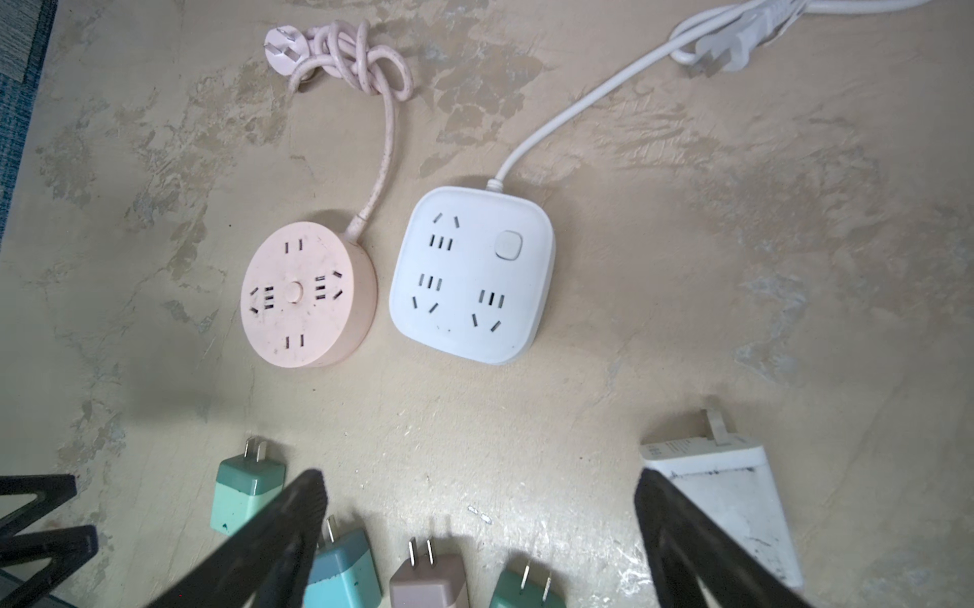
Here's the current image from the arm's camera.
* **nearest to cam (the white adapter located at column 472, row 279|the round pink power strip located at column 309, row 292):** The white adapter.
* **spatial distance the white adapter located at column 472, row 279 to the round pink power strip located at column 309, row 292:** 12 cm.
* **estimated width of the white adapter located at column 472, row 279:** 10 cm.
